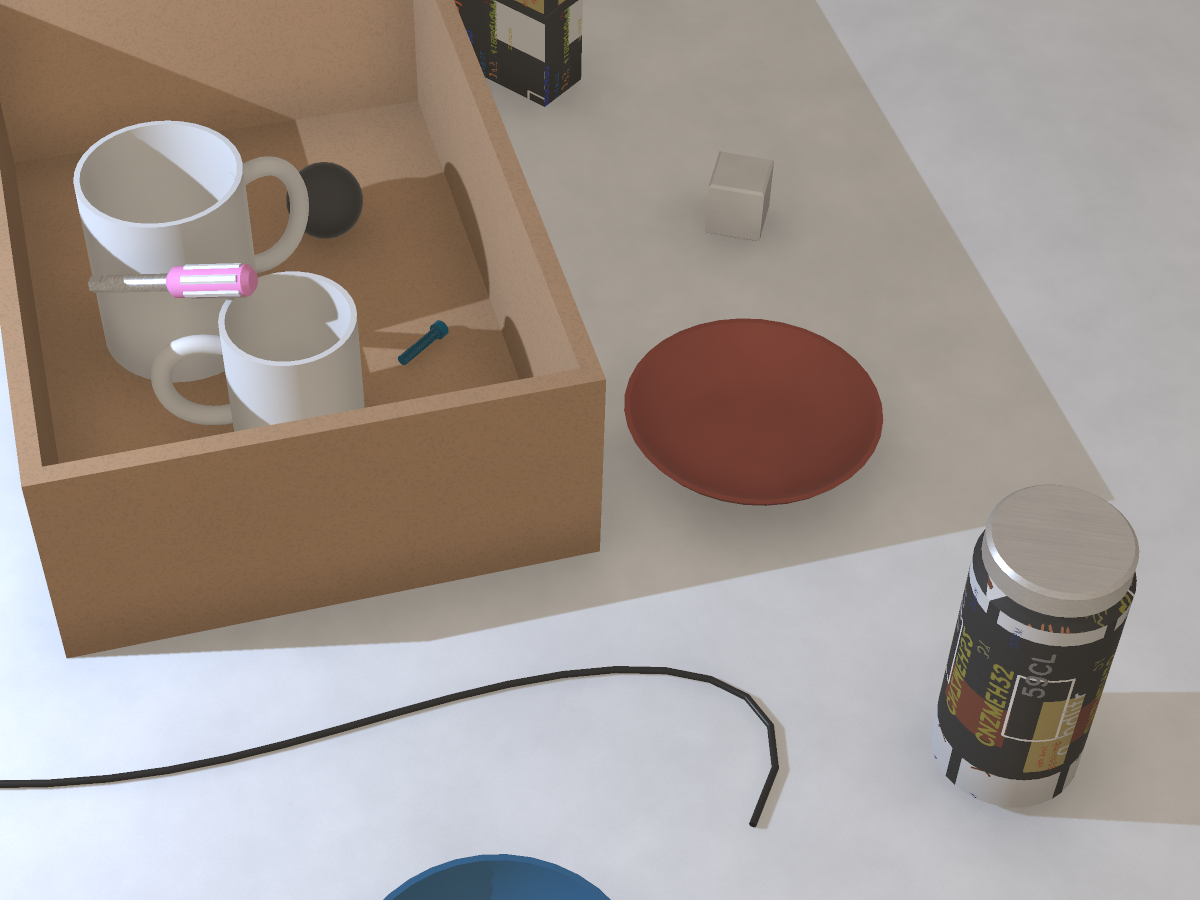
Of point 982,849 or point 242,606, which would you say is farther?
point 242,606

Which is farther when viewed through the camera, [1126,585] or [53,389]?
[53,389]

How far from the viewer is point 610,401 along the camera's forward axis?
111.1cm

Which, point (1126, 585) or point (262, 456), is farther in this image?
point (262, 456)

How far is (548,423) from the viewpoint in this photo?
963mm

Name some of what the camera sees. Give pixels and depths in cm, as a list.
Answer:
- bolt [424,341]: 112.5 cm
- bowl [753,411]: 110.3 cm

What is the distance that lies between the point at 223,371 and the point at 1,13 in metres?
0.24

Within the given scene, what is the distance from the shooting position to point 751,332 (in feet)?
3.67

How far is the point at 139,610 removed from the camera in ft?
3.21

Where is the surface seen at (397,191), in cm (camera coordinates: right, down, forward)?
(-11.7, -15.0, 121.9)

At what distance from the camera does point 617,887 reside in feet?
2.98

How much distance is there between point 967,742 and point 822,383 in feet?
0.83

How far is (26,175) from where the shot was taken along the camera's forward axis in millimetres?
1221

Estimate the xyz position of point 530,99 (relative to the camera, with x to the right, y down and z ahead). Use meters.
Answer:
(-0.042, -0.214, 1.284)

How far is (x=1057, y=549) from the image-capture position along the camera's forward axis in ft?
2.78

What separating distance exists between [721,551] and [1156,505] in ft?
0.74

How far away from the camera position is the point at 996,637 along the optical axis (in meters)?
0.86

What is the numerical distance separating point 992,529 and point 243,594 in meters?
0.35
